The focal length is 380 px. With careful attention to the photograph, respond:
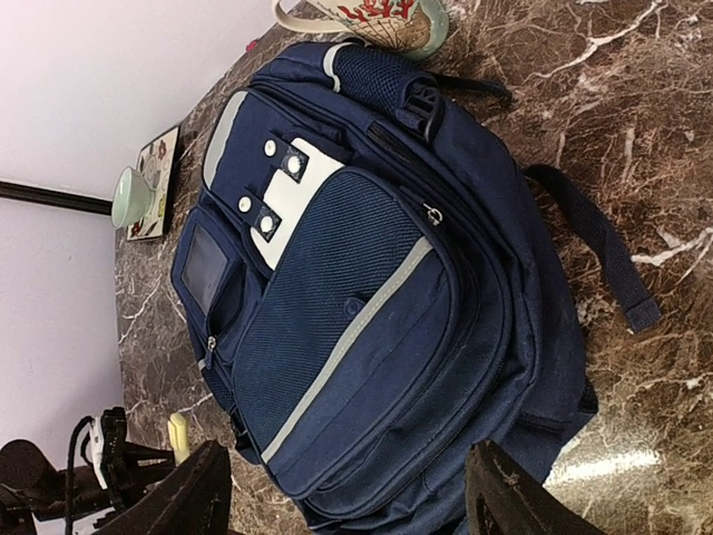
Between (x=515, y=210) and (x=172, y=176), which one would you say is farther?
(x=172, y=176)

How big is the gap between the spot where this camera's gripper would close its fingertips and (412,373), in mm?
103

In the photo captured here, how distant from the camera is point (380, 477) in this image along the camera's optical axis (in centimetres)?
20.9

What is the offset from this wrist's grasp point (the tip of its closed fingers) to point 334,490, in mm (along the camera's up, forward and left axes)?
(-107, 147, 9)

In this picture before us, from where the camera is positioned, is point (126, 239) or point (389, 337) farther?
point (126, 239)

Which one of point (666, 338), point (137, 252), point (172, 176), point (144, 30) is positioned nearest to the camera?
point (666, 338)

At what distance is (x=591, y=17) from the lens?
0.717 ft

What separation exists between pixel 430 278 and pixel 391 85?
0.146 metres

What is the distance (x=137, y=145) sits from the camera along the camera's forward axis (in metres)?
0.719

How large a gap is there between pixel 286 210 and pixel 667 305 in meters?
0.298

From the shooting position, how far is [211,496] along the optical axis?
0.259ft

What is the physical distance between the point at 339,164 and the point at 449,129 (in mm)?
88

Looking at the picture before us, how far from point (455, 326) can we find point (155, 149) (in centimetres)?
71.8

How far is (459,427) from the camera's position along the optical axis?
186 millimetres

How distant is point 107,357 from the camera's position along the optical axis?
77.1cm

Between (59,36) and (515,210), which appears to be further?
(59,36)

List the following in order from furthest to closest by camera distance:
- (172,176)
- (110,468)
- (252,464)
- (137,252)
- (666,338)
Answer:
1. (137,252)
2. (172,176)
3. (252,464)
4. (110,468)
5. (666,338)

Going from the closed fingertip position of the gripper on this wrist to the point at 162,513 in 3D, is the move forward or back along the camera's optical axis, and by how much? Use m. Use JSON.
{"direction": "back", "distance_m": 0.036}

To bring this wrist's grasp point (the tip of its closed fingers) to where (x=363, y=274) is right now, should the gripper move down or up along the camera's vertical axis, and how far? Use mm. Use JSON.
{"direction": "up", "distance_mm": 48}

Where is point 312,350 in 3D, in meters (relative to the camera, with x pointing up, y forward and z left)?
(-0.057, 0.261, 0.024)

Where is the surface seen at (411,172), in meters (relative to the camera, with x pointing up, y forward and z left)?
(0.061, 0.237, -0.042)

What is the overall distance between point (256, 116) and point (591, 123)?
287 mm

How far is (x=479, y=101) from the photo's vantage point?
0.283 m

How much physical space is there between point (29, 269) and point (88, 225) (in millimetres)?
206

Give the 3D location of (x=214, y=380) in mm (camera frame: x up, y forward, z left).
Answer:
(-127, 400, 149)

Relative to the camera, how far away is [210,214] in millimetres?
393

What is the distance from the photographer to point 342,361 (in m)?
0.222
